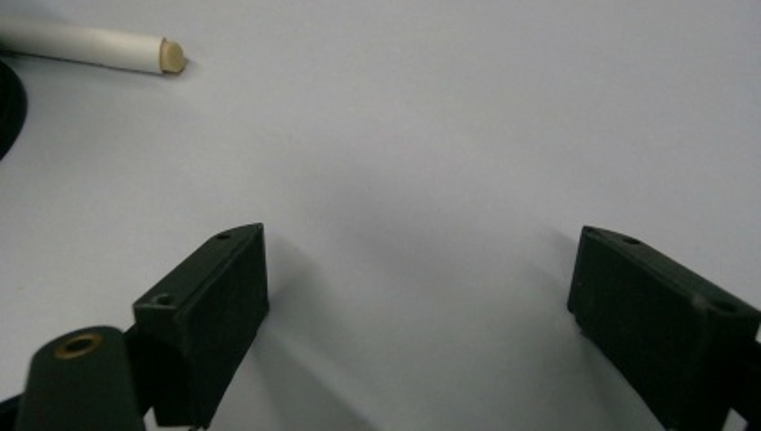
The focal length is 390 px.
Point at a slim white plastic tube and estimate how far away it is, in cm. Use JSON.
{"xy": [130, 51], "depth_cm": 13.5}
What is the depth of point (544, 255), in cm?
10.7
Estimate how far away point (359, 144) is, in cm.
12.6
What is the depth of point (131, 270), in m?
0.106
